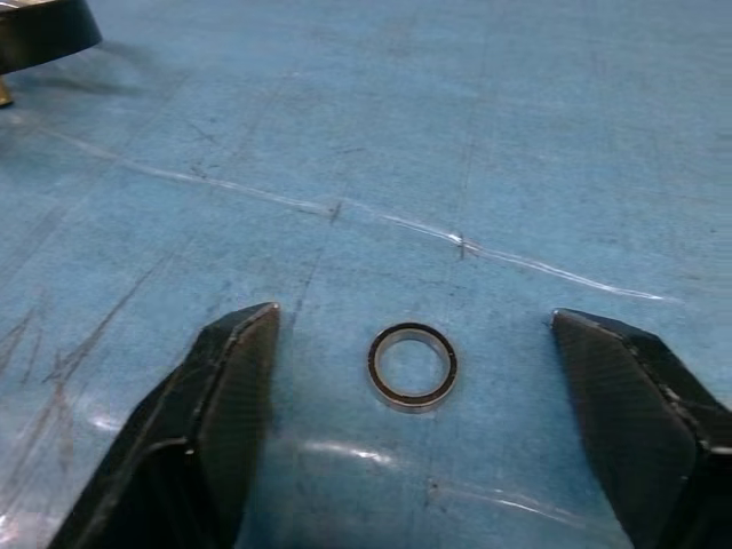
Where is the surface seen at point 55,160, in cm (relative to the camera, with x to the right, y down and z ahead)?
(-10.2, -3.8, 14.8)

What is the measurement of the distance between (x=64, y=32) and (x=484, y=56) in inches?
6.04

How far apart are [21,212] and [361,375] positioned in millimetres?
115

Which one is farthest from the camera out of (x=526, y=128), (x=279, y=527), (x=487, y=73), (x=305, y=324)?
(x=487, y=73)

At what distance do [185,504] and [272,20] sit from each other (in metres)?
0.210

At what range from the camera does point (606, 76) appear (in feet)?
0.576

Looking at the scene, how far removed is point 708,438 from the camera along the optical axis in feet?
0.193

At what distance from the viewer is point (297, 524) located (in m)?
0.083

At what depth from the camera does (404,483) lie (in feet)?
0.286

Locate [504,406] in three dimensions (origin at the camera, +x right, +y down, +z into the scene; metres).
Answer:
(0.031, 0.028, 0.096)

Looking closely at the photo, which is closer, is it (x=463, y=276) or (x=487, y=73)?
(x=463, y=276)

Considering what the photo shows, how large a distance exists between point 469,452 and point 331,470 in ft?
0.092

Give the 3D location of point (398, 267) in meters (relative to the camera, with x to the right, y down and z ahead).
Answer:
(0.010, -0.002, 0.119)

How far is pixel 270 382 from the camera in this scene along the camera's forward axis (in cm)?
9.8

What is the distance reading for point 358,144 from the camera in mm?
150

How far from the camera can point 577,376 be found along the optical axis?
0.091 m

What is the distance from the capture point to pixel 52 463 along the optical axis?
9.0cm

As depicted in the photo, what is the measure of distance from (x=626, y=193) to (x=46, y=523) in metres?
0.165

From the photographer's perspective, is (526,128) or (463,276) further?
(526,128)

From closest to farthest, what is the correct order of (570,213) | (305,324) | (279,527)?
(279,527), (305,324), (570,213)

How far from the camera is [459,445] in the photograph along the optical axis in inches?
3.62

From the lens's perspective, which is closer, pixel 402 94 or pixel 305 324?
pixel 305 324

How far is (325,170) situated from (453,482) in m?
0.096
